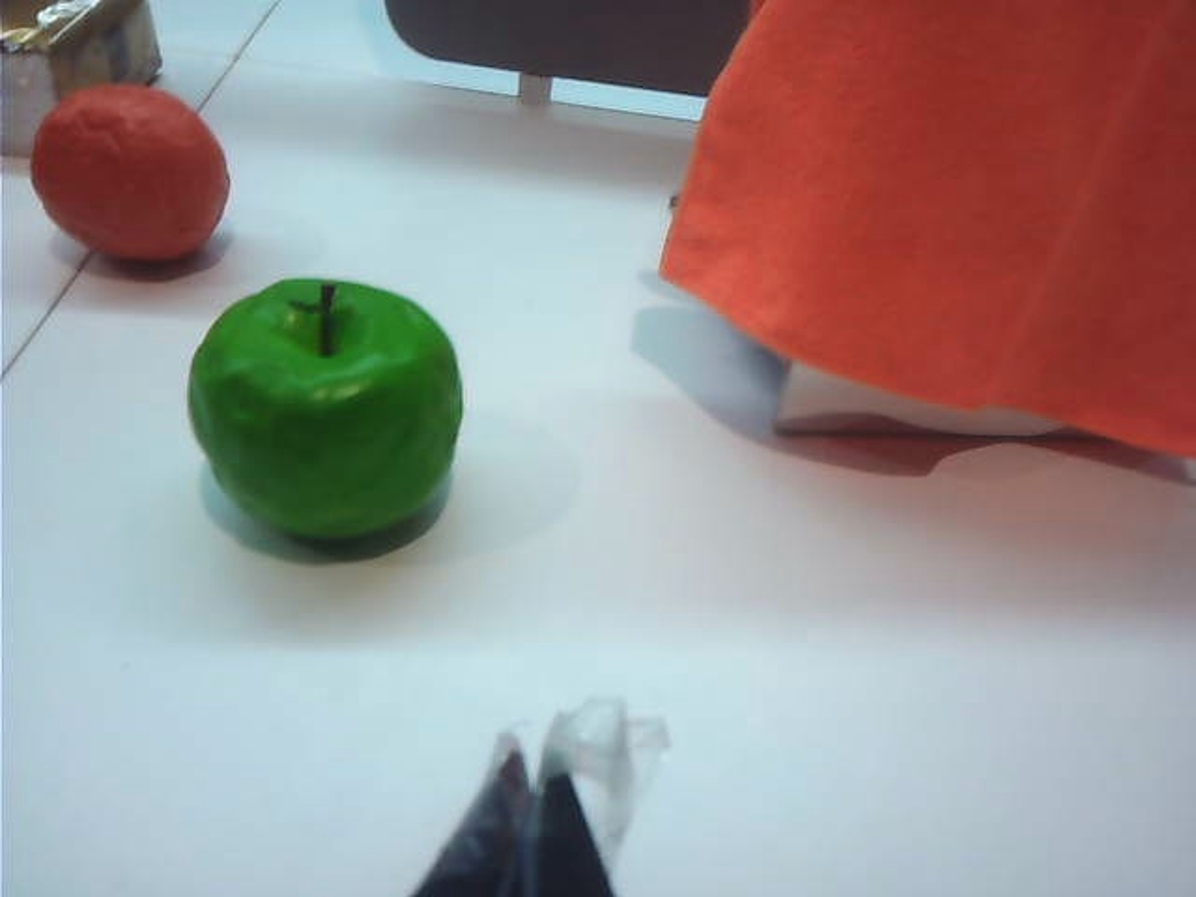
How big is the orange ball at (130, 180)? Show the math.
True size ≈ 6.9 cm
Edge pixels: (130, 85), (130, 258)
Apparent size = 258 - 85 = 173 px
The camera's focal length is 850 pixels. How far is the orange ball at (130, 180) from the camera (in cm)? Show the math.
Depth = focal length * true size / apparent size = 850 * 6.9 / 173 = 33.9 cm
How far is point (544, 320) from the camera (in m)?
0.40
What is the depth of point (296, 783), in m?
0.22
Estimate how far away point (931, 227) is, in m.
0.29
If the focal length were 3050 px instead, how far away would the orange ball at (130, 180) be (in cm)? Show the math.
Depth = focal length * true size / apparent size = 3050 * 6.9 / 173 = 121.6 cm
